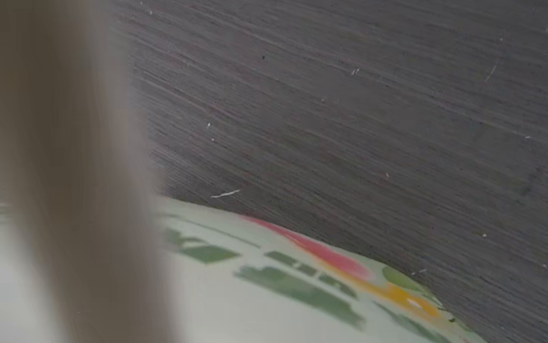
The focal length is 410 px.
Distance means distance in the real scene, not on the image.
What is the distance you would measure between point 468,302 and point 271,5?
9.79 inches

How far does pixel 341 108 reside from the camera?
12.64 inches

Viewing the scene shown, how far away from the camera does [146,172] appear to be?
33.0 centimetres

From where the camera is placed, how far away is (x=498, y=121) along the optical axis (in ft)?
0.995

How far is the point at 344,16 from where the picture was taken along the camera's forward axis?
0.342 metres

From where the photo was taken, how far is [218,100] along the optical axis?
0.338 m

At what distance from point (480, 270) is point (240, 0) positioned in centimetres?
25.9

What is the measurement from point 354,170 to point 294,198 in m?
0.044

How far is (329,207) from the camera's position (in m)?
0.301

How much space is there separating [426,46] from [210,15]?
6.57 inches

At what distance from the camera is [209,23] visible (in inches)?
14.19

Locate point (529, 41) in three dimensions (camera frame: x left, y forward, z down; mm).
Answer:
(-155, 316, -72)

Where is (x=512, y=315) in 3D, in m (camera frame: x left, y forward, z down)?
(-0.137, 0.267, 0.082)

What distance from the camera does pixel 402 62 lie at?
1.065 feet

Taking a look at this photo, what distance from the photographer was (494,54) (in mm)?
317

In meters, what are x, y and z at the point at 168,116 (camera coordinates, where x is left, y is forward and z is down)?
(0.091, 0.341, -0.043)

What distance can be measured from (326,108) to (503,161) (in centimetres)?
11.4

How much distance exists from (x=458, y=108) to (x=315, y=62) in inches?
3.96
